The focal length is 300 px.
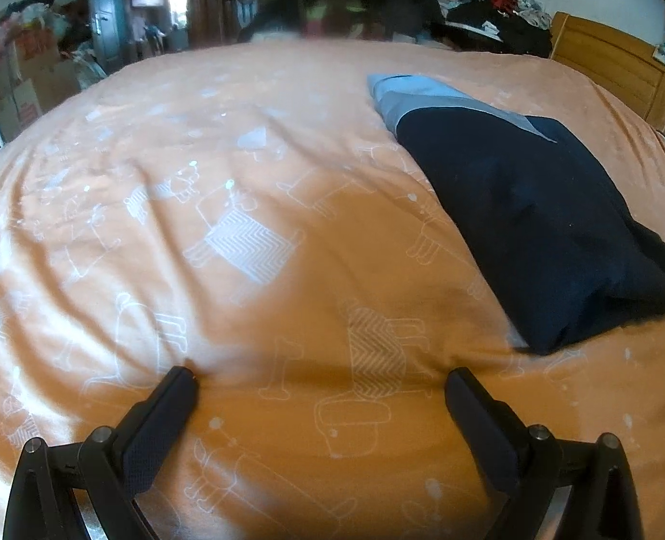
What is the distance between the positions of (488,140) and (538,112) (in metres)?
0.383

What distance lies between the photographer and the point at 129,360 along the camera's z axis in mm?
102

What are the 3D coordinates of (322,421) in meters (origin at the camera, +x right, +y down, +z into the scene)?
(-0.003, 0.053, 0.095)

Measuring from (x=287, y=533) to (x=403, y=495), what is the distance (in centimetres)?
4.0

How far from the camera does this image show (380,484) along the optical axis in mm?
79

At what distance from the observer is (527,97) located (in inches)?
17.82

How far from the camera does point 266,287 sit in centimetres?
13.0

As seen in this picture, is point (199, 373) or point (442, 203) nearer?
point (199, 373)

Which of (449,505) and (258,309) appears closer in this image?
(449,505)

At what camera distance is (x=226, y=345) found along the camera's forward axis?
0.362 ft

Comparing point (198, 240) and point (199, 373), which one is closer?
point (199, 373)

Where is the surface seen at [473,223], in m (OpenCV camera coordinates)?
(0.078, -0.027, 0.152)

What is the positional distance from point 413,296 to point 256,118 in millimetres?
244

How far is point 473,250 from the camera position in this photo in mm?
148

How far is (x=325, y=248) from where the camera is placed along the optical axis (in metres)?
0.144

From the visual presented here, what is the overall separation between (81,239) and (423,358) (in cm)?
21.9

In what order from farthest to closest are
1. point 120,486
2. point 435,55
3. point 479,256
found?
point 435,55, point 479,256, point 120,486

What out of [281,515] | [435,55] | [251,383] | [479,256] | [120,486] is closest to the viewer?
[120,486]

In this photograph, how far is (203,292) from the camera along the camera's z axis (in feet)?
0.416

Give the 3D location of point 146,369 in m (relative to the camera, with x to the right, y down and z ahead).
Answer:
(-0.077, 0.040, 0.101)

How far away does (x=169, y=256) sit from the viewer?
139 millimetres

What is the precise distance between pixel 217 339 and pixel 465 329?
0.104 meters

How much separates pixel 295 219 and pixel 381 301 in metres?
0.066
